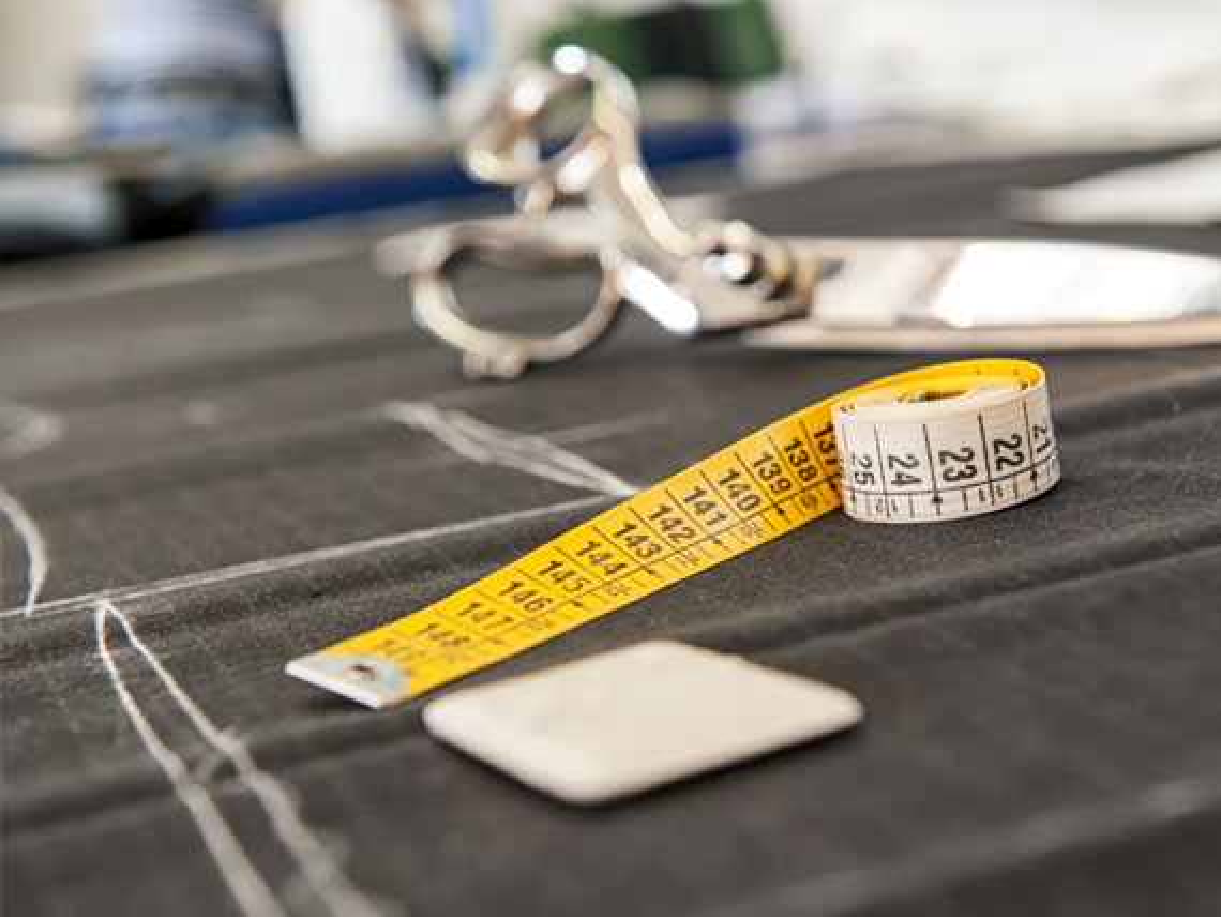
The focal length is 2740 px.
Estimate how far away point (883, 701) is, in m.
0.423
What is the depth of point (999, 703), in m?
0.417
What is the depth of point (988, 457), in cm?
48.9
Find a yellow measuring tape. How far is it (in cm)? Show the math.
Location: (731, 515)
Opposite edges: (294, 675), (1046, 393)
Span in pixels = √((1046 − 294)² + (675 − 393)²) = 803 px
Actual span ≈ 14.4 cm
Distance from the camera = focal length × actual span ÷ span in pixels = 2740 × 14.4 ÷ 803 = 49.1 cm
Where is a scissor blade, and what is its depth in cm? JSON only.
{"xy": [1052, 298], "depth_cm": 59.5}
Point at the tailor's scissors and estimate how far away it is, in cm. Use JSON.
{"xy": [812, 262], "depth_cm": 65.8}
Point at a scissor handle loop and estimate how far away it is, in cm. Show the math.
Location: (506, 258)
Opposite edges: (410, 283), (617, 309)
Span in pixels = √((617 − 410)² + (309 − 283)²) = 209 px
Actual span ≈ 5.3 cm
Distance from the camera = focal length × actual span ÷ span in pixels = 2740 × 5.3 ÷ 209 = 69.5 cm
